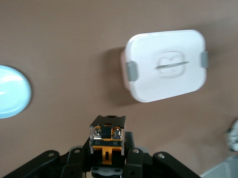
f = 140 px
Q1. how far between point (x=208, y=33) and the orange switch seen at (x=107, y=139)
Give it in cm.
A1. roughly 85.5 centimeters

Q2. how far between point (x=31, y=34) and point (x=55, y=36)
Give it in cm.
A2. roughly 7.9 centimeters

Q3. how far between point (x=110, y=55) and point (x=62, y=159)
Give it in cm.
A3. roughly 53.3 centimeters

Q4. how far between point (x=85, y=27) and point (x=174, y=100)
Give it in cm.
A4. roughly 53.9 centimeters

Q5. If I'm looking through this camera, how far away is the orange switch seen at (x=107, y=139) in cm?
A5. roughly 12.0 centimeters

